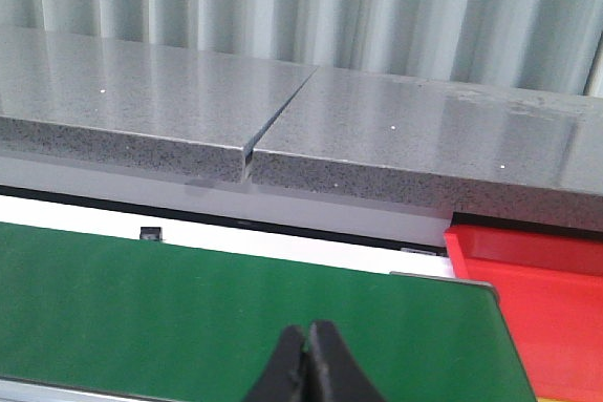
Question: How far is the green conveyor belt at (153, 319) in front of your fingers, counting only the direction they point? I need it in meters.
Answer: 0.168 meters

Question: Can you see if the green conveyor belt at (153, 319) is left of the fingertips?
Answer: yep

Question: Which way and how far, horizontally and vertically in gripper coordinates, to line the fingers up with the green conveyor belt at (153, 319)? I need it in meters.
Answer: 0.094 meters left / 0.090 meters down

